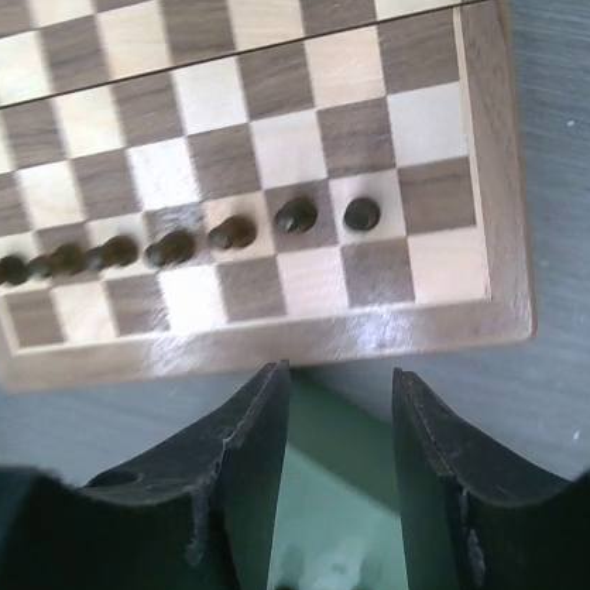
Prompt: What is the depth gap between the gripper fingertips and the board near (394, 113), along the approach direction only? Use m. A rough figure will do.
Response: About 0.13m

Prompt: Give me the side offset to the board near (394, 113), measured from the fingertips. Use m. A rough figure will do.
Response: 0.02m right

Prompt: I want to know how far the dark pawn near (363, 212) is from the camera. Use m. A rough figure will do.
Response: About 0.23m

